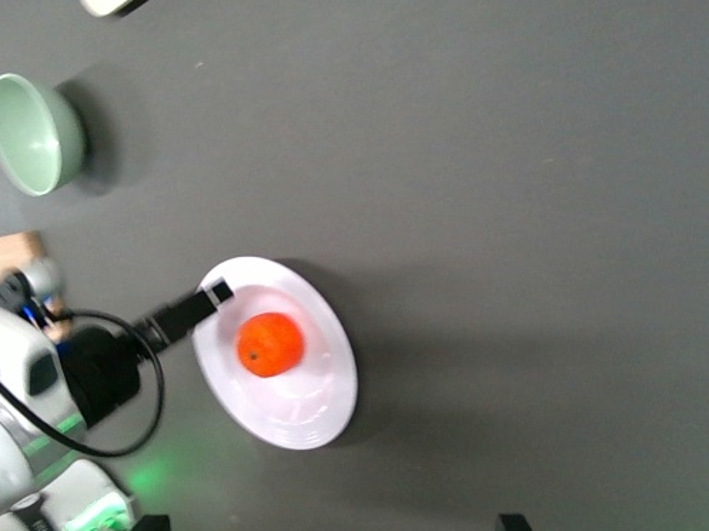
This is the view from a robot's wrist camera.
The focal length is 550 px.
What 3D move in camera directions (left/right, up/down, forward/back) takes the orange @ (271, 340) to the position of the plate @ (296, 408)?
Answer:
Right 0.017 metres, down 0.075 metres, forward 0.059 metres.
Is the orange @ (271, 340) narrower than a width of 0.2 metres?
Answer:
Yes.
